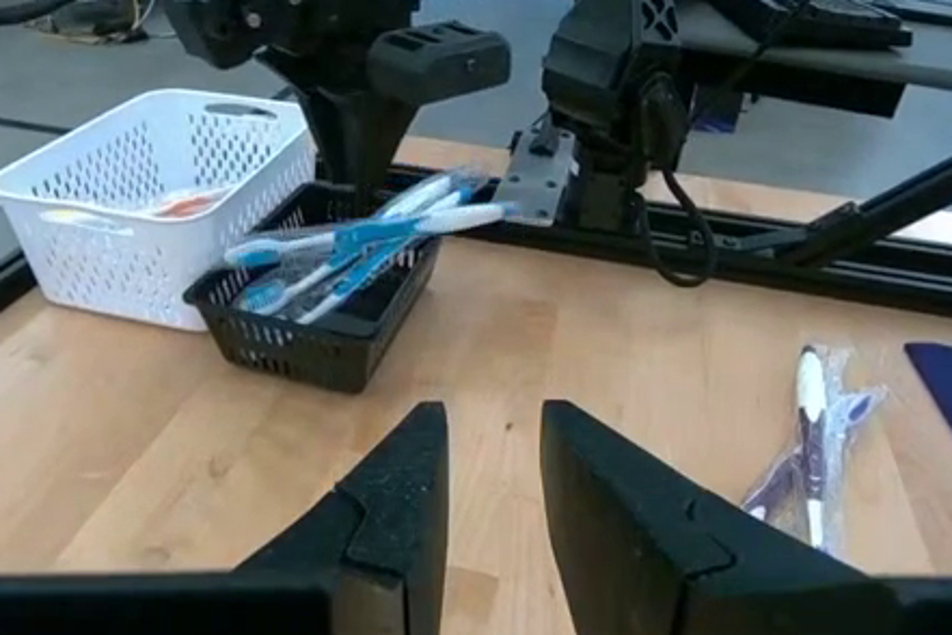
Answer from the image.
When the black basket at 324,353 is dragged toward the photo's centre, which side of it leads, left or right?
right
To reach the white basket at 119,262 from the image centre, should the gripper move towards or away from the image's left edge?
towards
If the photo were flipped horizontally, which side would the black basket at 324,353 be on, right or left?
right
